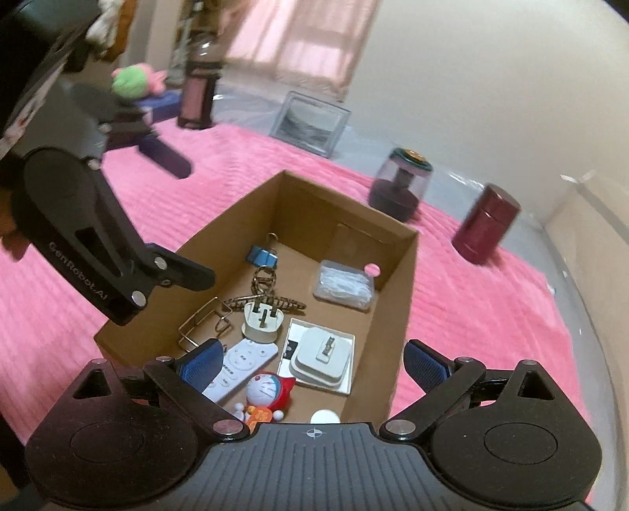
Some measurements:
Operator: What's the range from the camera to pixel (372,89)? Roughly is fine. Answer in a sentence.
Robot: The depth is 1175mm.
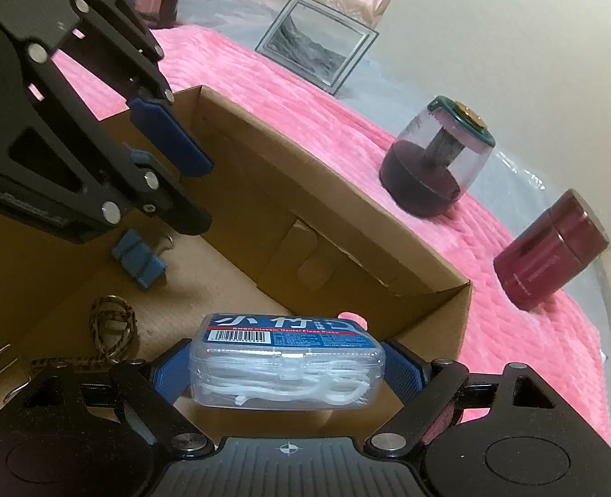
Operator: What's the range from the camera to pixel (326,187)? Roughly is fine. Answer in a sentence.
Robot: The depth is 194mm.
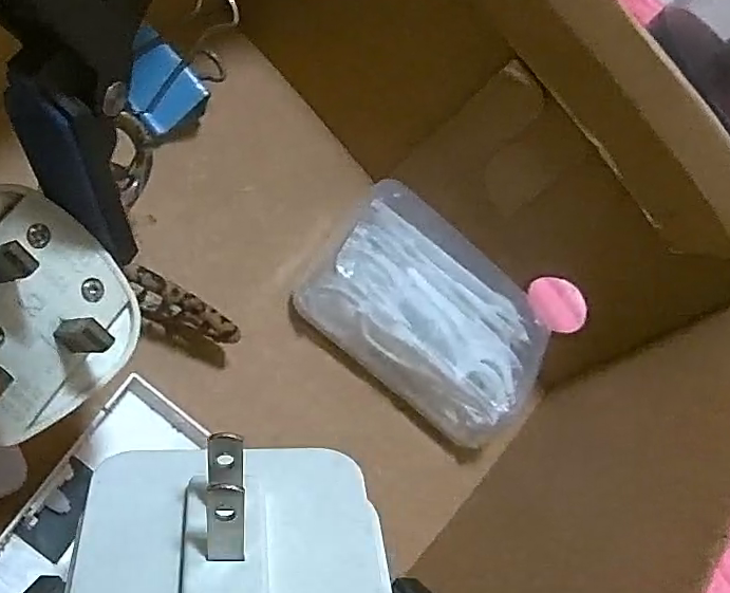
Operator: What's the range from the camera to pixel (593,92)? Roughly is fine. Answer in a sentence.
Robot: The depth is 238mm.
